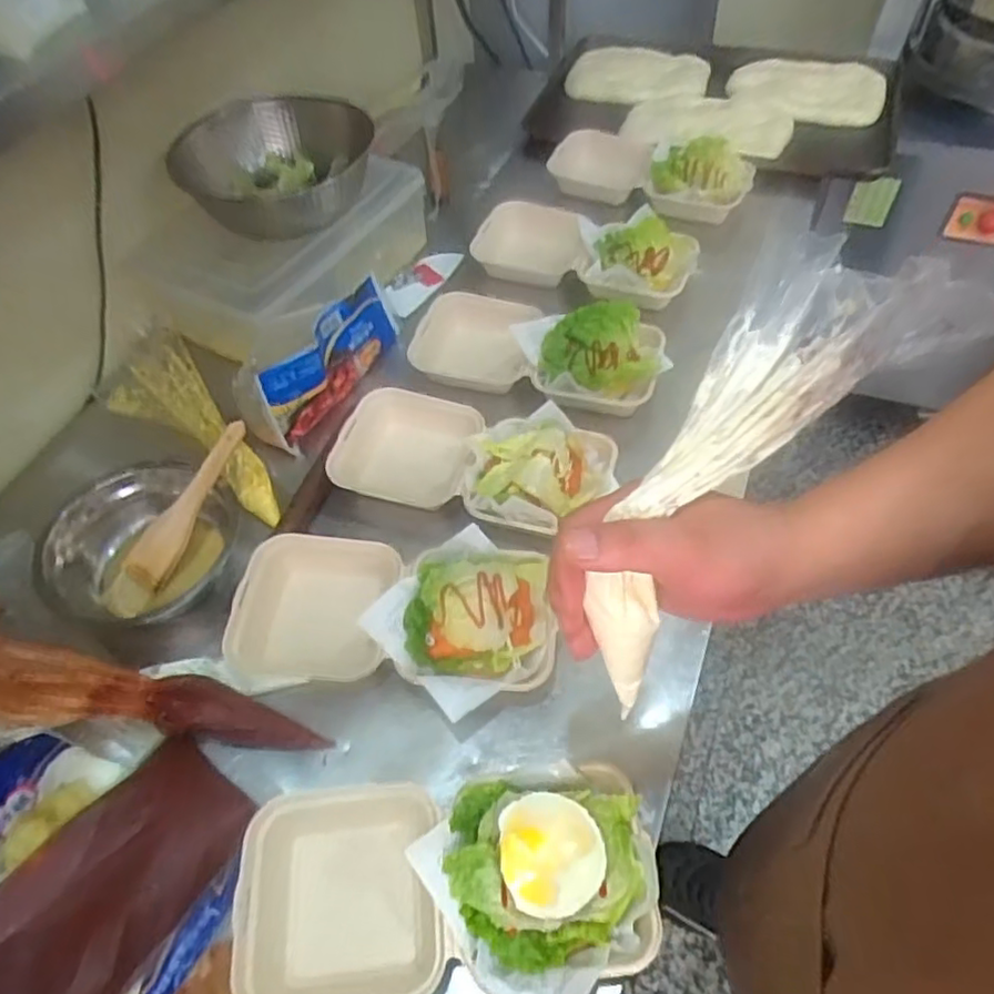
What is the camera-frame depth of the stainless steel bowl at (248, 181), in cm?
92.5
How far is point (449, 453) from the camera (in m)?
0.754
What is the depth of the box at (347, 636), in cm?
68.0
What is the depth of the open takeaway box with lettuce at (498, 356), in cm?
90.2
